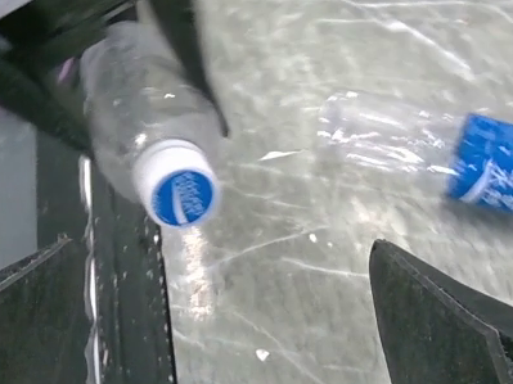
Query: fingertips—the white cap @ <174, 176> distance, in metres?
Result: 0.051 metres
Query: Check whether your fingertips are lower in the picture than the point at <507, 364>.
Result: no
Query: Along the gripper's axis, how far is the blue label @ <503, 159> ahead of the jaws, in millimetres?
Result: 182 millimetres
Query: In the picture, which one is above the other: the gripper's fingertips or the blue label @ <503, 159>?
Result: the blue label @ <503, 159>
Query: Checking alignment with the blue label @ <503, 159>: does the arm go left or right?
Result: right
